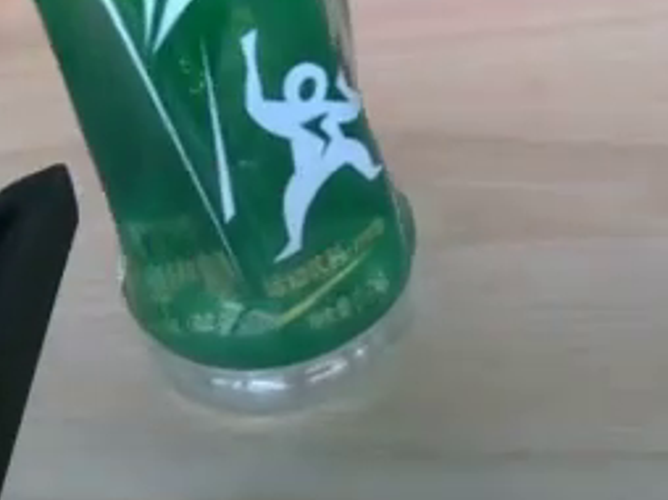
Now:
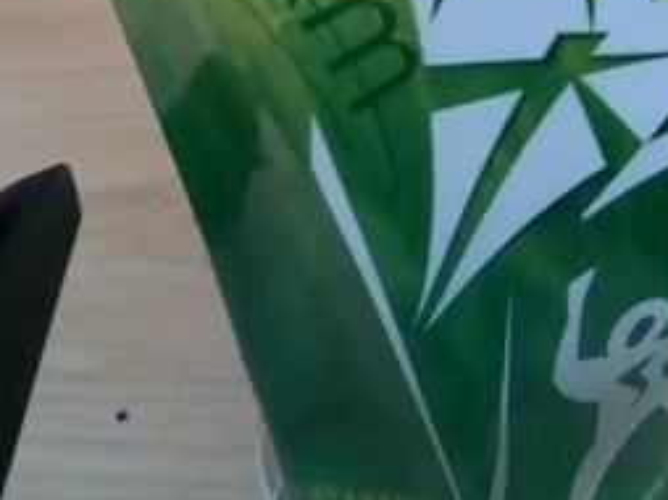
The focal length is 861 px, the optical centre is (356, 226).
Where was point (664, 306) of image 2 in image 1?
[318, 71]
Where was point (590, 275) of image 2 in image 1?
[253, 34]
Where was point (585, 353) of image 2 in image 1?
[267, 96]
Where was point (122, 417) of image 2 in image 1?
hidden
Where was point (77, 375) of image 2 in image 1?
hidden
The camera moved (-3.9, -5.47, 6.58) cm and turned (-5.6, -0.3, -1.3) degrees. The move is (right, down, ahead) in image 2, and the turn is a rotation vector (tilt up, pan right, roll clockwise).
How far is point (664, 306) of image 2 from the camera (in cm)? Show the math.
In image 1: (318, 71)
Lens distortion: small
With the camera's turn undone = (318, 71) rotated by (5.6, 0.3, 1.3) degrees = (326, -18)
Disparity in x = 326 - 664 = -338 px
Pixels from centre = 326 - 356 = -30 px
Depth = (focal length · move right - pixels from centre · move ahead) / disparity = (861 · (-3.9) - (-30) · 6.58) / (-338) = (-3357.9 - (-197.4)) / (-338) = -3160.5 / (-338) = 9.4 cm
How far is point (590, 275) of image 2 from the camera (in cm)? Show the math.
In image 1: (253, 34)
Lens distortion: small
With the camera's turn undone = (253, 34) rotated by (5.6, 0.3, 1.3) degrees = (260, -59)
Disparity in y = -59 - 275 = -334 px
Pixels from centre = -59 - 226 = -285 px
Depth = (focal length · move down - pixels from centre · move ahead) / disparity = (861 · (-5.47) - (-285) · 6.58) / (-334) = (-4709.67 - (-1875.3)) / (-334) = -2834.37 / (-334) = 8.5 cm
